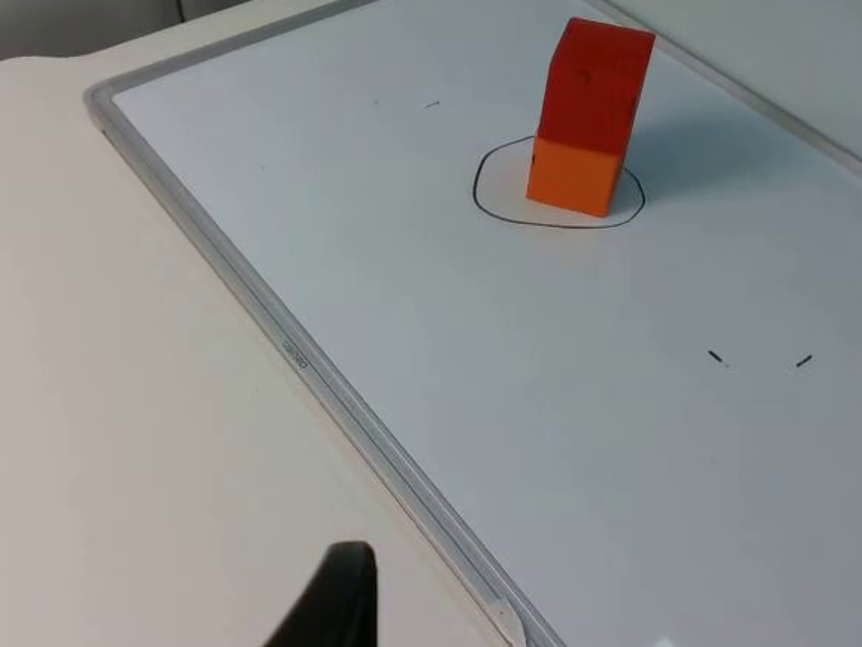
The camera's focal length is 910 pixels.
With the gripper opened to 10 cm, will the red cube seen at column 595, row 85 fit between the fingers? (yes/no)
yes
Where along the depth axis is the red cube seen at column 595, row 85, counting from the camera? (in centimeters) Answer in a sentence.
The red cube seen at column 595, row 85 has a depth from the camera of 50.0 cm.
